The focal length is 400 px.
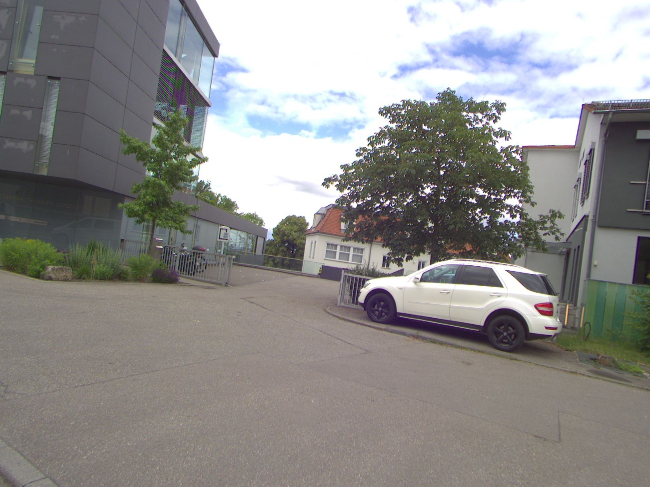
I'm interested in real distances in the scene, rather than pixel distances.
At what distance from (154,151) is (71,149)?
9.62ft

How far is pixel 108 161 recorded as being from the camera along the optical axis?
15.2 meters

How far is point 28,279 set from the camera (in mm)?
9398

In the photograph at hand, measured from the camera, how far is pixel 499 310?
331 inches

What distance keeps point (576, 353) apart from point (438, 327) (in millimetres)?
3170

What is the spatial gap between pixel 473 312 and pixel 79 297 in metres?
8.02

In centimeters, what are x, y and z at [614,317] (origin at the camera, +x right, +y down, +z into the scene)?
(853, 212, 1151)

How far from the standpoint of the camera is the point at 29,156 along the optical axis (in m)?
13.8

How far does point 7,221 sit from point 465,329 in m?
18.5

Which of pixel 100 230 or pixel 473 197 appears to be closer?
pixel 473 197

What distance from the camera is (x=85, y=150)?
13.9 m

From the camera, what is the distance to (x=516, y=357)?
7777 millimetres

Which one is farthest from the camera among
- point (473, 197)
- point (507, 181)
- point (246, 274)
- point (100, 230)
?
point (246, 274)

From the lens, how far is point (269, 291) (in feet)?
51.1

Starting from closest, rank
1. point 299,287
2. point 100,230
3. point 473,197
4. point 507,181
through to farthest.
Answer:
point 507,181 < point 473,197 < point 100,230 < point 299,287

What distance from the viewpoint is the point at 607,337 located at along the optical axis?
11206mm

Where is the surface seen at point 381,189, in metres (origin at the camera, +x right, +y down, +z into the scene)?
(1.68, -1.53, 11.79)

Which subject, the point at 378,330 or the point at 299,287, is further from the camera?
the point at 299,287

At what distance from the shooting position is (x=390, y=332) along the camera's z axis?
8871 mm

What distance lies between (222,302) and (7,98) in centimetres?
1079

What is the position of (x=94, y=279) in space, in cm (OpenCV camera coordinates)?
(-642, 97, 1136)

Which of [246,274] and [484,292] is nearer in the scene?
[484,292]

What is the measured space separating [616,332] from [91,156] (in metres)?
17.5
